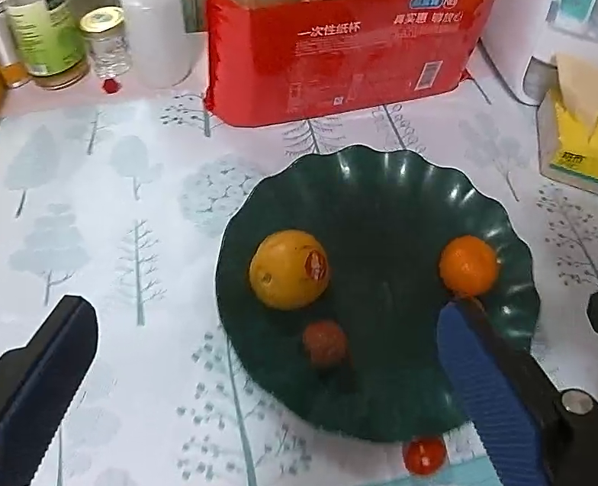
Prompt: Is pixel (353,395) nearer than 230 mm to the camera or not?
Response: No

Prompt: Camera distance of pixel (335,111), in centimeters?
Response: Approximately 45.2 cm

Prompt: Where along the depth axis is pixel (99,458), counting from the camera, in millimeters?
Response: Approximately 268 mm

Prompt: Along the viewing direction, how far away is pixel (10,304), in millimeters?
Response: Approximately 320 mm

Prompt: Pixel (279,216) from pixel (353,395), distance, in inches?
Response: Approximately 5.8 in

